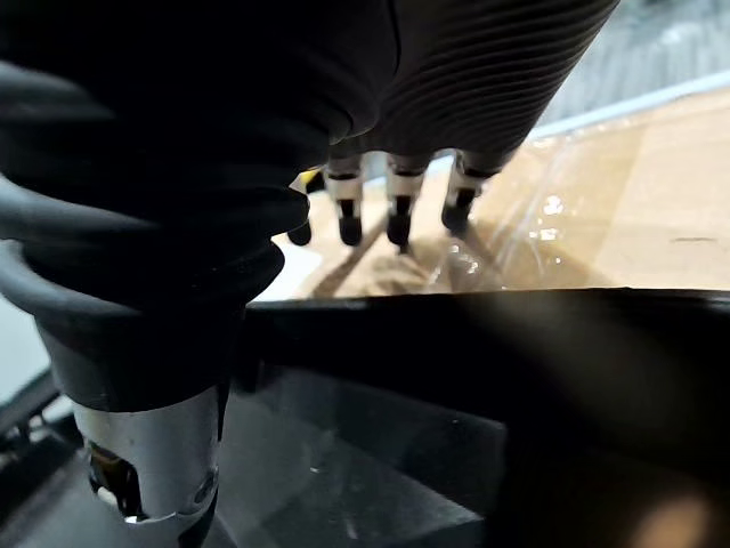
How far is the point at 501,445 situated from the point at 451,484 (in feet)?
0.064

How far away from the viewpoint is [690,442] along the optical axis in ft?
0.254

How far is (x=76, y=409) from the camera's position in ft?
0.203

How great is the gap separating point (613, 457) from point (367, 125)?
0.103m

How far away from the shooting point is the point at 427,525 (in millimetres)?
104

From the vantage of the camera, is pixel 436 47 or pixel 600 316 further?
pixel 600 316

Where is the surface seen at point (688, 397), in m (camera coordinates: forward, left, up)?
(0.072, -0.069, -0.023)

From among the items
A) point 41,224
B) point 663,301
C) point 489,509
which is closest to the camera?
point 41,224

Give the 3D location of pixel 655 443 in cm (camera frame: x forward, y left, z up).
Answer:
(8.3, -7.1, -3.7)

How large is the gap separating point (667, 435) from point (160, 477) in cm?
11.2

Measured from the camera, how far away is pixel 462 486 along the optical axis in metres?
0.105

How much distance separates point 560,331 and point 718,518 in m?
0.054

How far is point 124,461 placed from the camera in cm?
6.5

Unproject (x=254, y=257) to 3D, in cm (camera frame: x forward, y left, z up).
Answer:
(6.1, 1.9, 0.6)

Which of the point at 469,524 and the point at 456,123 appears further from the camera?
the point at 469,524

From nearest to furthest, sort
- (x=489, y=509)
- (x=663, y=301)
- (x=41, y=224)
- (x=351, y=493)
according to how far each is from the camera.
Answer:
(x=41, y=224) → (x=663, y=301) → (x=489, y=509) → (x=351, y=493)

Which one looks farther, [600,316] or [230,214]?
[600,316]

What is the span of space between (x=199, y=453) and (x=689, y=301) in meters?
0.099

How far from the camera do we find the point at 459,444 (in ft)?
0.371

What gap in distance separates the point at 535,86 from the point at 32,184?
8.1 cm

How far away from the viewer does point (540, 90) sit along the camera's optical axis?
0.216ft

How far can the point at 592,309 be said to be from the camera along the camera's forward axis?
7.3 centimetres

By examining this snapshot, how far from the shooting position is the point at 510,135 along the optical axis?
0.265 feet
